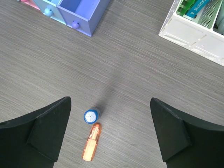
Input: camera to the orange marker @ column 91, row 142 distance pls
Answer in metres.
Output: 0.313
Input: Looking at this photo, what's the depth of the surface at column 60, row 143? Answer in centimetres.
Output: 12.2
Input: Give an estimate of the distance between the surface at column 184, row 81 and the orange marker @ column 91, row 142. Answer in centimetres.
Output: 27.1
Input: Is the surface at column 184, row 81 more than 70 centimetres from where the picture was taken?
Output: no
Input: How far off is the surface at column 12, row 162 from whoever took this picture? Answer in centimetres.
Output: 6.8
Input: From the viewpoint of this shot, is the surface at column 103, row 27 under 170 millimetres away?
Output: no
